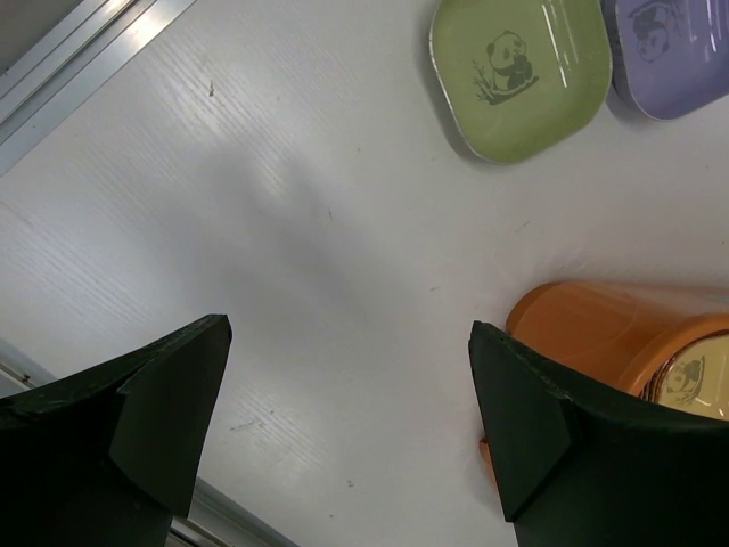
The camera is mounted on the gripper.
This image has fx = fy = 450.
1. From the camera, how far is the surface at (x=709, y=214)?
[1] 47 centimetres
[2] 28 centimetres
1
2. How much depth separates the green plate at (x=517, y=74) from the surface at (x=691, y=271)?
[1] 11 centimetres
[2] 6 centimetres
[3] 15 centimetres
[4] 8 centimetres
1
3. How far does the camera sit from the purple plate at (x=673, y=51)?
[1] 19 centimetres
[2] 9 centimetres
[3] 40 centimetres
3
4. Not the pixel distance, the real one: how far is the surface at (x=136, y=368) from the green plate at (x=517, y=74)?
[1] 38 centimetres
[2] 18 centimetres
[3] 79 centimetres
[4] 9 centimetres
1
